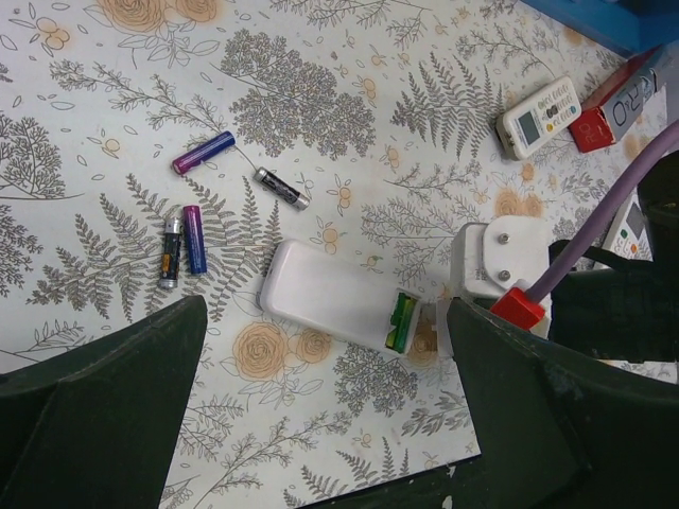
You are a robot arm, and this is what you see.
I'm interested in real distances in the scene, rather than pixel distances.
Pixel x=524, y=91 and pixel x=591, y=292 are 29 cm apart.
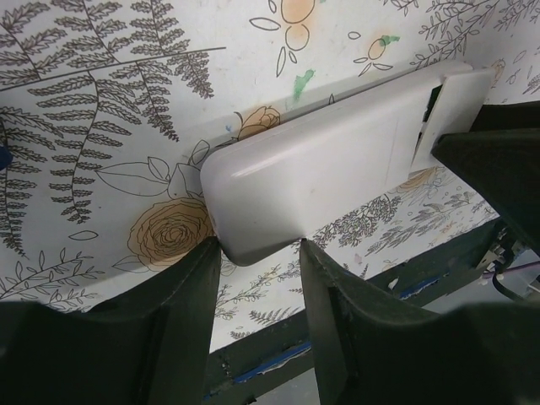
Pixel x=321, y=129 and pixel x=533, y=245 are 11 cm apart.
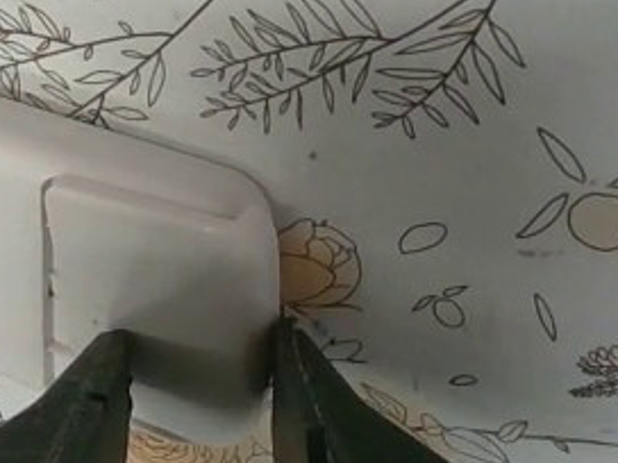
Pixel x=17, y=1 and pixel x=80, y=130 are 2 cm apart.
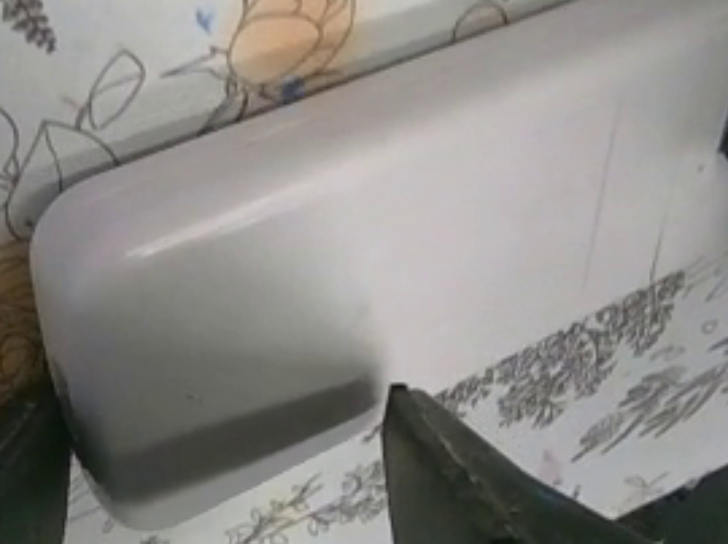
Pixel x=322, y=437 and pixel x=694, y=179 are 7 cm apart.
